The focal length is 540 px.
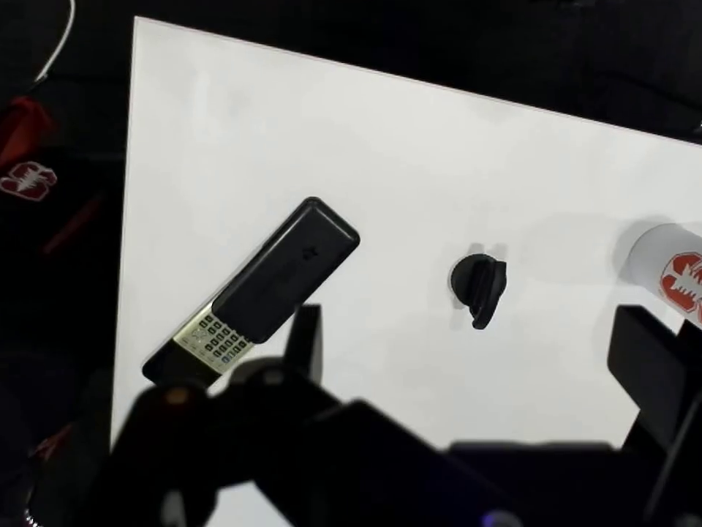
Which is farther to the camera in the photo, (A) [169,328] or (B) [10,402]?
(A) [169,328]

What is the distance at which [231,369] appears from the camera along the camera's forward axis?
0.701 m

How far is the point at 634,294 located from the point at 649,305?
0.034m

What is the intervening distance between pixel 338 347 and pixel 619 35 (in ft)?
3.895

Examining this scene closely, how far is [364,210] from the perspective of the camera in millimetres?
645

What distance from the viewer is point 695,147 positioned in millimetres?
658

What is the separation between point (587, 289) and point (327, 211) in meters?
0.374

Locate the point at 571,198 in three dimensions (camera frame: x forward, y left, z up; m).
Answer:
(0.668, -0.277, 0.081)

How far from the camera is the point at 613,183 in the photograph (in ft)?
2.181

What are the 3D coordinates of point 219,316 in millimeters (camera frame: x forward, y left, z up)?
(662, 161, -65)

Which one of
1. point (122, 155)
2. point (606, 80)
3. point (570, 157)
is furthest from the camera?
point (606, 80)

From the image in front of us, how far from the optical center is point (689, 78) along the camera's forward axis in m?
1.429

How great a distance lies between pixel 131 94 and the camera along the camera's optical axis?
571mm

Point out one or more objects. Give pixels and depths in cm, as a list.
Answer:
- lid [477, 285]: 66.0 cm

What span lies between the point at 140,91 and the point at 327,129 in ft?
0.656

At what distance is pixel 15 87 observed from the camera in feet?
4.209

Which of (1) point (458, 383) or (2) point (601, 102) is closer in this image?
(1) point (458, 383)

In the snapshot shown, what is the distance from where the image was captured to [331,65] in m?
0.580
